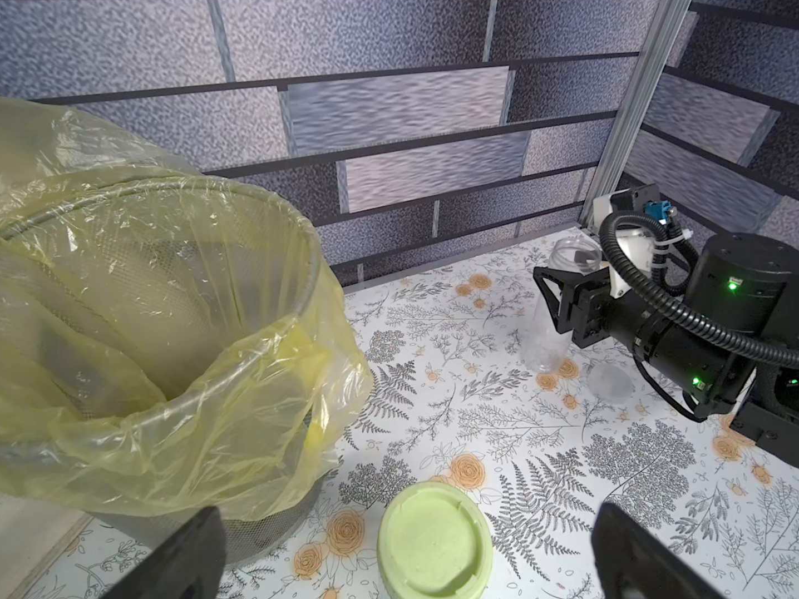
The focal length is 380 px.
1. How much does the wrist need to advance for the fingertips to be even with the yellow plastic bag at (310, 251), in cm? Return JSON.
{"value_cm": 18.4}
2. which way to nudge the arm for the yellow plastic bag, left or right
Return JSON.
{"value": "left"}
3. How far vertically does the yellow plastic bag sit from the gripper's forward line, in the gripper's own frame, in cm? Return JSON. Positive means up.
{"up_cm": 0.4}
